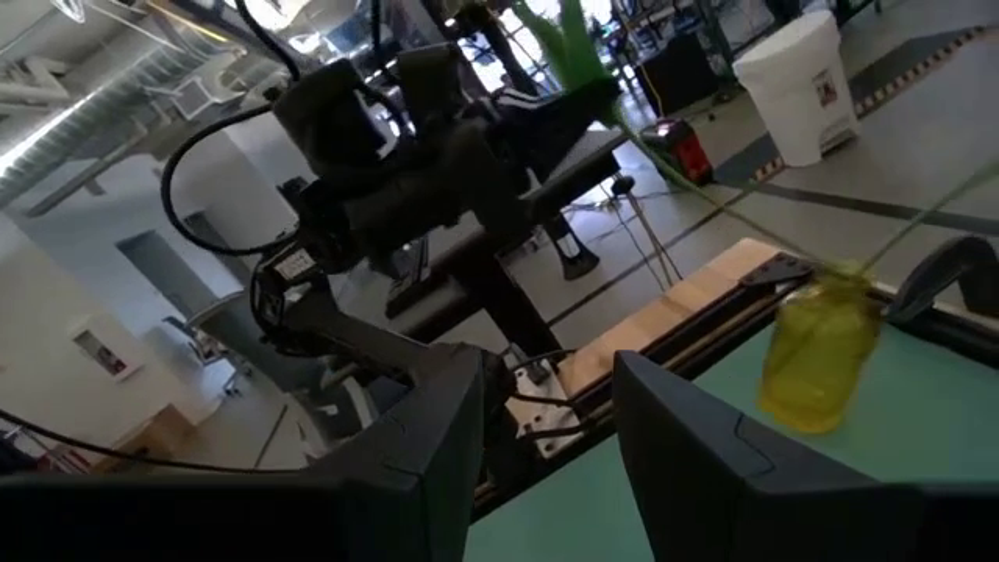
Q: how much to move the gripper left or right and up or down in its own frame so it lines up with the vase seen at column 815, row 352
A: 8.4 inches right and 4.6 inches down
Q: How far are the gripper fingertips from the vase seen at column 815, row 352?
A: ~13.1 inches
